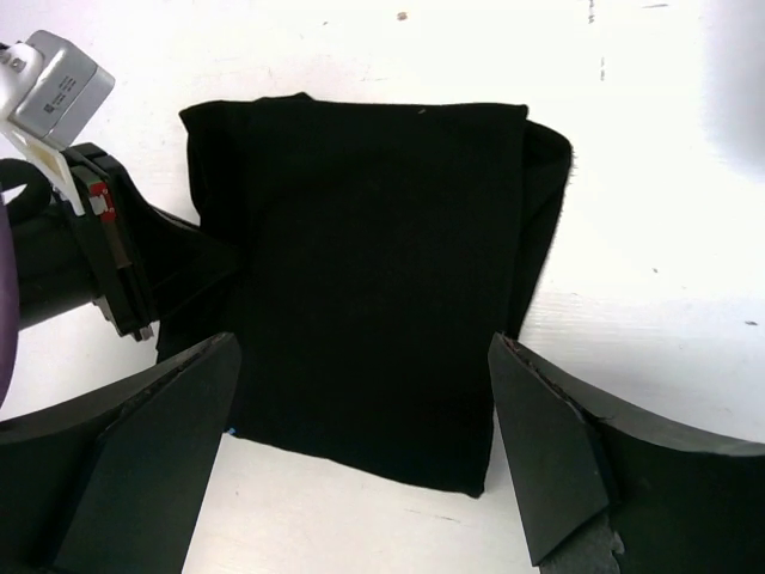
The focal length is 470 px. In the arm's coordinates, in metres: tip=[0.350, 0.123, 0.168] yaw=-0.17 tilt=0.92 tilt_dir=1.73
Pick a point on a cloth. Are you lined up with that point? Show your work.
Cloth: pixel (391, 227)
Where the gripper would land, going straight down: (464, 315)
Gap right in the picture ≈ -0.048 m
Gap up in the picture ≈ 0.055 m
Picture right, in the arm's axes = (cos(yaw), sin(yaw)) = (cos(-0.17), sin(-0.17)) = (0.986, -0.169)
Picture up, in the arm's axes = (-sin(yaw), cos(yaw)) = (0.169, 0.986)
Move = gap right × picture right + gap up × picture up = -0.048 × (0.986, -0.169) + 0.055 × (0.169, 0.986) = (-0.038, 0.062) m
Goal = tip + move = (0.350, 0.123) + (-0.038, 0.062) = (0.312, 0.185) m
Distance to move = √((-0.038)² + 0.062²) = 0.073 m
Lined up (within 0.02 m)? 0.073 ≥ 0.02, so no
